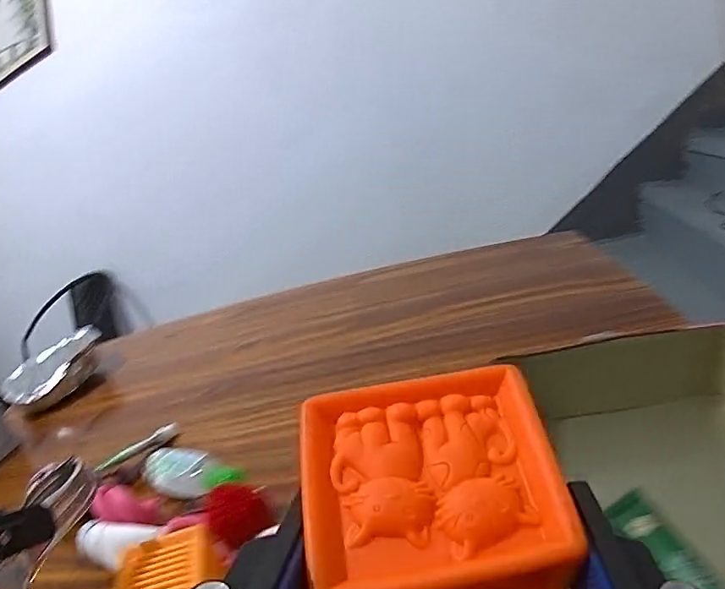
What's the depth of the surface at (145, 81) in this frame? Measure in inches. Roughly 76 inches
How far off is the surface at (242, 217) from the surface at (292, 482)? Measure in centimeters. Roughly 182 centimeters
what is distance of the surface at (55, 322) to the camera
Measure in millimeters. Roughly 2336 millimeters
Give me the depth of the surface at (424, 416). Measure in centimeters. Roughly 11 centimeters
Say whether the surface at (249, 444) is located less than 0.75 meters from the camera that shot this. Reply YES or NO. YES
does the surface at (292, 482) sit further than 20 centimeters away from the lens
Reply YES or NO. YES
